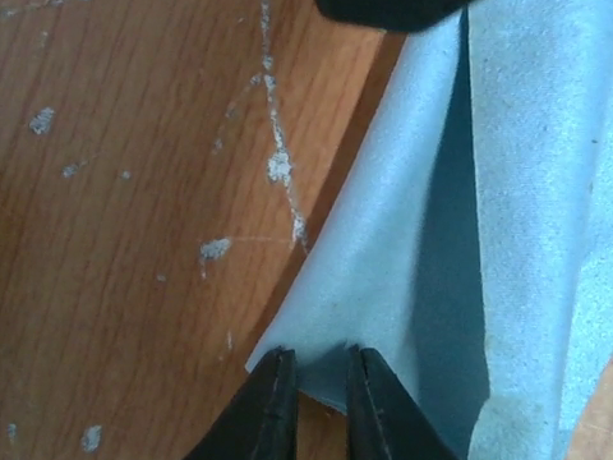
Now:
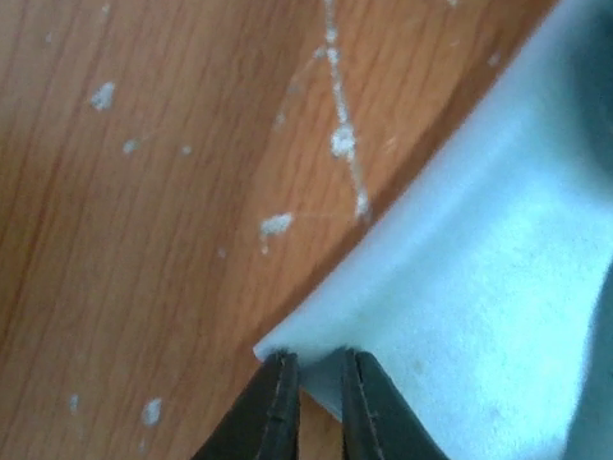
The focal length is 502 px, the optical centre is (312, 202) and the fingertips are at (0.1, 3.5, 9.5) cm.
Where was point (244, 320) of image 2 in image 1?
[183, 345]
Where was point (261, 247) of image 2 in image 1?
[200, 271]
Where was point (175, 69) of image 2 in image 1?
[114, 94]
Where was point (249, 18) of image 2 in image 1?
[187, 45]
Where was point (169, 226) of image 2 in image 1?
[108, 251]
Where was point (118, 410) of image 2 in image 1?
[57, 437]
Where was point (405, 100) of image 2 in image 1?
[339, 125]
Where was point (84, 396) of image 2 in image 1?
[23, 424]
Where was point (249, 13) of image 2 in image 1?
[187, 40]
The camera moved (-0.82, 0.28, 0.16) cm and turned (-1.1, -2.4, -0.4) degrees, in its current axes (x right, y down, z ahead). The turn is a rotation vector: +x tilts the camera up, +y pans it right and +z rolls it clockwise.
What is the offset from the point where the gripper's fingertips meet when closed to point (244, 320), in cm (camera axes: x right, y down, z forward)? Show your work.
Same point in image 1: (183, 345)
Lens distortion: small
With the camera's turn undone = (183, 345) rotated by (1.1, 2.4, 0.4) degrees = (205, 332)
Disparity in x = 205 - 244 = -39 px
Pixels from centre = 205 - 312 = -107 px
Depth = (focal length * move right - pixels from centre * move ahead) / disparity = (502 * (-0.82) - (-107) * 0.16) / (-39) = (-411.64 - (-17.12)) / (-39) = -394.52 / (-39) = 10.1 cm
Right of the camera = (x - centre x) * depth / focal length = (244 - 312) * 10.1 / 502 = -1.4 cm
Down from the camera = (y - centre y) * depth / focal length = (320 - 202) * 10.1 / 502 = 2.4 cm
Offset = (right, down, depth) - fingertips = (-1.4, 2.4, 10.1) - (0.1, 3.5, 9.5) = (-1.5, -1.1, 0.6) cm
Between the fingers? maybe
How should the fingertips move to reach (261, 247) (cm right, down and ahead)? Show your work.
Same point in image 1: (200, 271)
Lens distortion: small
With the camera's turn undone = (200, 271) rotated by (1.1, 2.4, 0.4) degrees = (222, 260)
Disparity in x = 222 - 261 = -39 px
Pixels from centre = 222 - 312 = -90 px
Depth = (focal length * move right - pixels from centre * move ahead) / disparity = (502 * (-0.82) - (-90) * 0.16) / (-39) = (-411.64 - (-14.4)) / (-39) = -397.24 / (-39) = 10.2 cm
Right of the camera = (x - centre x) * depth / focal length = (261 - 312) * 10.2 / 502 = -1.0 cm
Down from the camera = (y - centre y) * depth / focal length = (247 - 202) * 10.2 / 502 = 0.9 cm
Offset = (right, down, depth) - fingertips = (-1.0, 0.9, 10.2) - (0.1, 3.5, 9.5) = (-1.1, -2.6, 0.7) cm
Between the fingers? no
